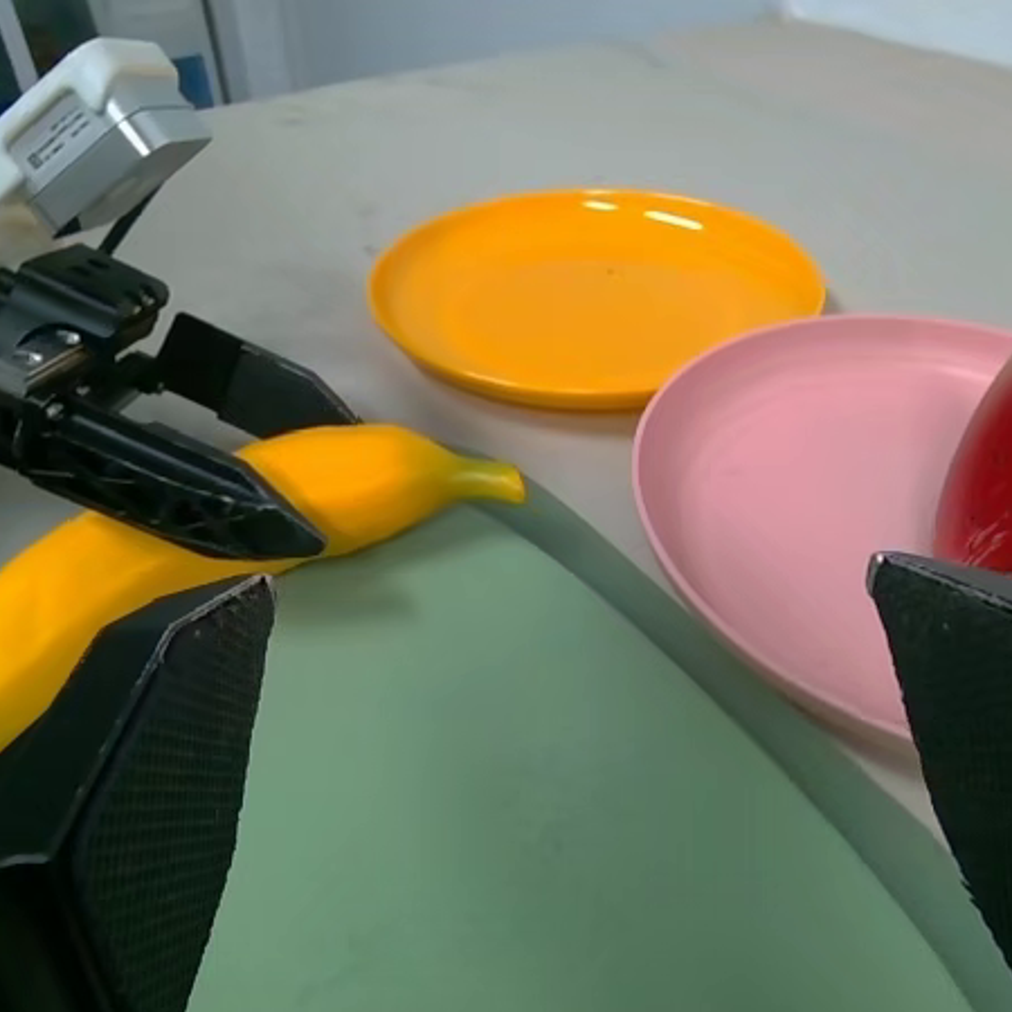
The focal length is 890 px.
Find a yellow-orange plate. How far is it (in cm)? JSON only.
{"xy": [592, 293], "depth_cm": 41.3}
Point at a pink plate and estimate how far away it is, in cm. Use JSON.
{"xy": [819, 482], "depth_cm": 29.4}
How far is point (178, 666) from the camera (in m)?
0.07
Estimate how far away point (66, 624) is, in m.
0.22
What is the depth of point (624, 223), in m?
0.46
